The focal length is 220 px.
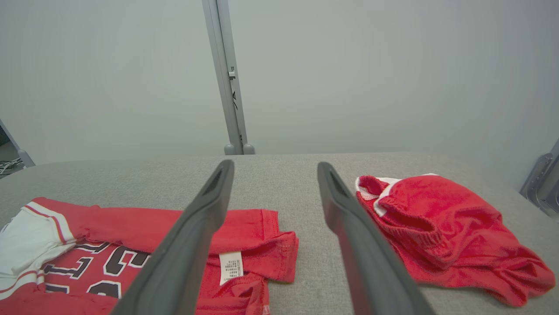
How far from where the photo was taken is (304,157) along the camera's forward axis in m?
0.436

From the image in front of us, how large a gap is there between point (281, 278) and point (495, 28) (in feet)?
2.472

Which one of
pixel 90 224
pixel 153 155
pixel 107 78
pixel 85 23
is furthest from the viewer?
pixel 153 155

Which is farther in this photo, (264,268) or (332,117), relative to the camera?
(332,117)

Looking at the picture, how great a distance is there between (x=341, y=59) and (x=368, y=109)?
0.563ft

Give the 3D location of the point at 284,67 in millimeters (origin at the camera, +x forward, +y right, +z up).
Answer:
(613, 16, 252)

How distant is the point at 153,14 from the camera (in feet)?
1.900

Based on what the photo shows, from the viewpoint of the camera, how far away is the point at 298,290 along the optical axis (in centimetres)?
20.2

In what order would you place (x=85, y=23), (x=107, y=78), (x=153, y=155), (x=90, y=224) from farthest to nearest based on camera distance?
(x=153, y=155) > (x=107, y=78) > (x=85, y=23) > (x=90, y=224)

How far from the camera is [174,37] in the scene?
60.4 cm

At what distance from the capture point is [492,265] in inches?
7.41

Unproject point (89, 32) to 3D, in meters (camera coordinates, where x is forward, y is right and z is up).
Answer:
(0.619, -0.572, 0.370)

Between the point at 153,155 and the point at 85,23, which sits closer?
the point at 85,23

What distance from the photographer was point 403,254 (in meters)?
0.208

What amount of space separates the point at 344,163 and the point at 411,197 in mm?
156

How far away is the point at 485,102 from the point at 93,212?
92.4 centimetres

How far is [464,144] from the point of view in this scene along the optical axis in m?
0.661

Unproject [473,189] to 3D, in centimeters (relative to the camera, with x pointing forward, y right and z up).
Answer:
(31.8, 29.8, -5.2)

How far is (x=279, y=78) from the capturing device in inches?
24.87

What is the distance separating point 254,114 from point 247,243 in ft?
1.741

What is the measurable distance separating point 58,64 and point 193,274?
3.297ft

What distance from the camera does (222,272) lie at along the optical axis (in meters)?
0.209

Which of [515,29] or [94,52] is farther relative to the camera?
[94,52]
